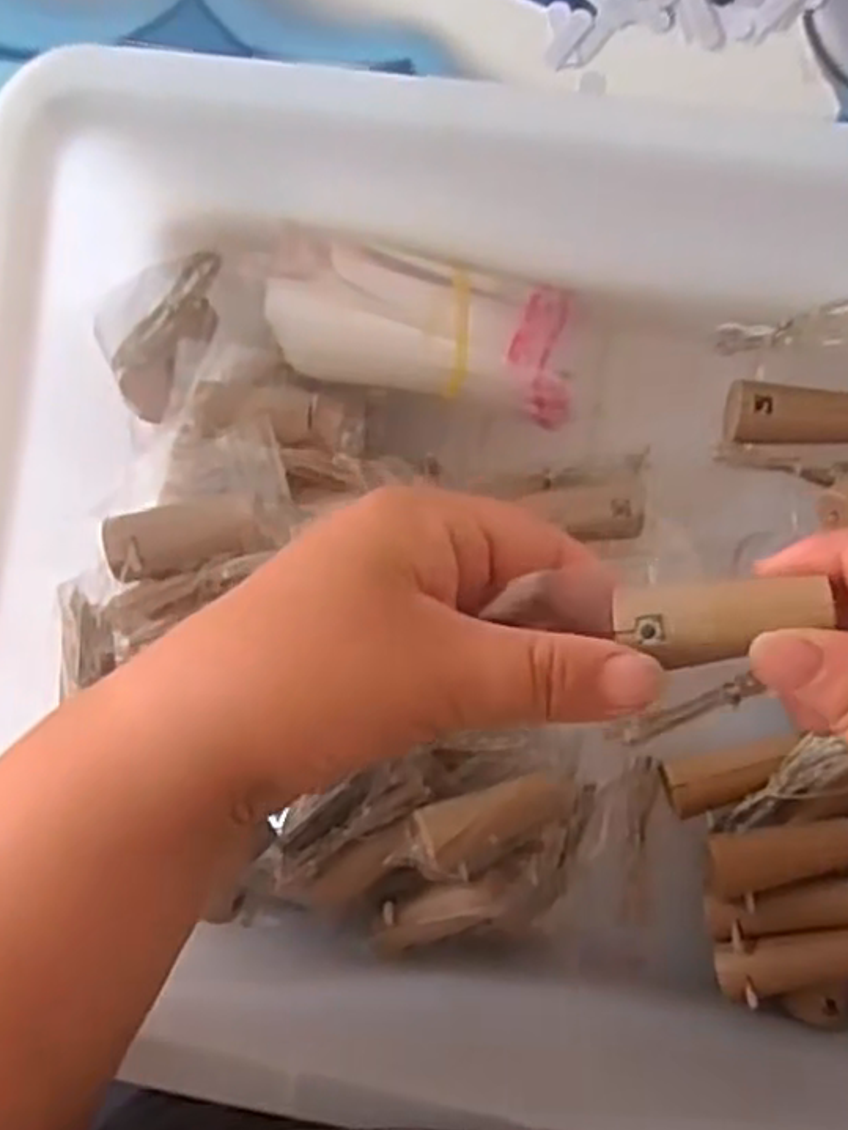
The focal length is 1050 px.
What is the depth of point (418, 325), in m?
0.347
